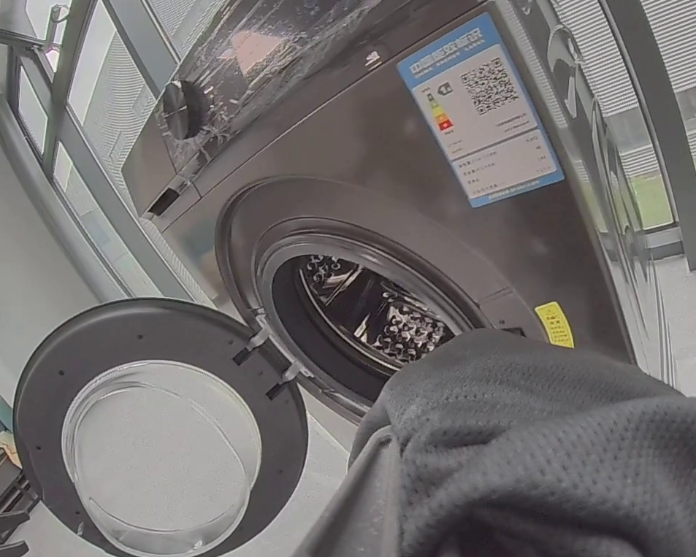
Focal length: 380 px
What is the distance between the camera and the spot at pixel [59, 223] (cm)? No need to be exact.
331 cm
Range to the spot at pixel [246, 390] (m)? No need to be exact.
0.57 m
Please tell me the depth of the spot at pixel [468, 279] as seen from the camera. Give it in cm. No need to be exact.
30 cm
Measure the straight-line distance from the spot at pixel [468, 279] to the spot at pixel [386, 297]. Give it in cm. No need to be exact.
51 cm
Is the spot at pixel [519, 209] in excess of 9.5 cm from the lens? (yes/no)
Yes
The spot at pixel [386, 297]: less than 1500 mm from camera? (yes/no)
Yes
